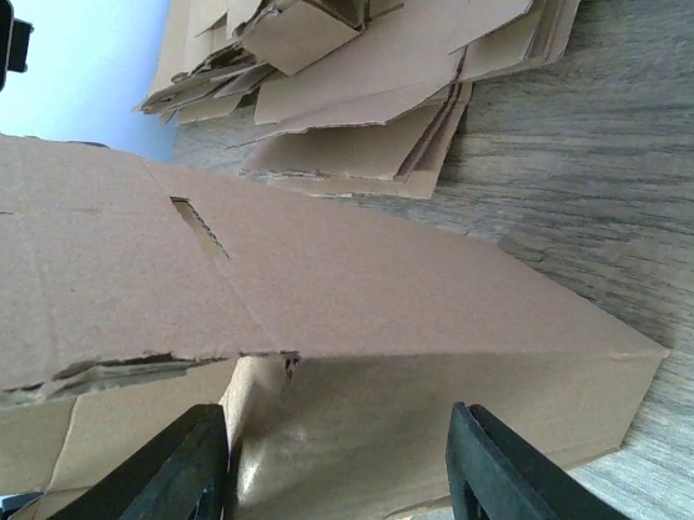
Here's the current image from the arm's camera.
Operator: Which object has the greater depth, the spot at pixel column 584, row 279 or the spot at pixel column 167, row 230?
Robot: The spot at pixel column 584, row 279
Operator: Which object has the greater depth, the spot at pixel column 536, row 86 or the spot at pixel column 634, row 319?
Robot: The spot at pixel column 536, row 86
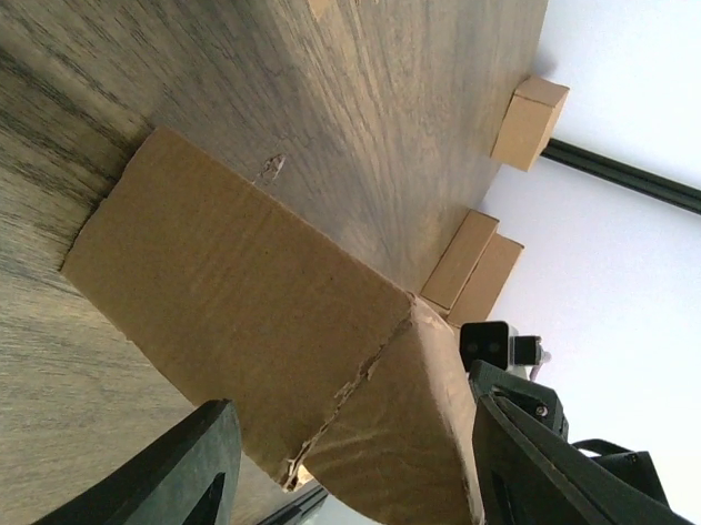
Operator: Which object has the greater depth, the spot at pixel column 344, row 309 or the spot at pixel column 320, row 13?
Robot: The spot at pixel column 320, row 13
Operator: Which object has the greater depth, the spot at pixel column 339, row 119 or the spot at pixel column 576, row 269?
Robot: The spot at pixel column 576, row 269
